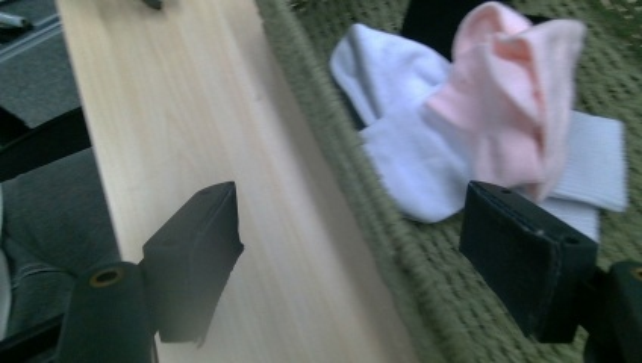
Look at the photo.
(1) At what distance from the camera does the pink sock seen at (x=517, y=91) appear?
1) 0.088 metres
2) 0.187 metres
Solution: 2) 0.187 metres
(2) I want to know how far the spot at pixel (x=380, y=105) is from the camera.
1) 0.121 metres
2) 0.234 metres
Solution: 2) 0.234 metres
(3) Tell me the distance between the camera and the spot at pixel (x=477, y=117).
1) 0.325 metres
2) 0.207 metres
Solution: 2) 0.207 metres
(4) Give the depth of the spot at pixel (x=177, y=123) relative to the camera.
1) 0.159 metres
2) 0.283 metres
Solution: 2) 0.283 metres
(5) what is distance between the pink sock seen at (x=517, y=91) and the spot at pixel (x=156, y=271)
1) 0.127 metres
2) 0.202 metres
3) 0.320 metres
4) 0.507 metres
Solution: 2) 0.202 metres
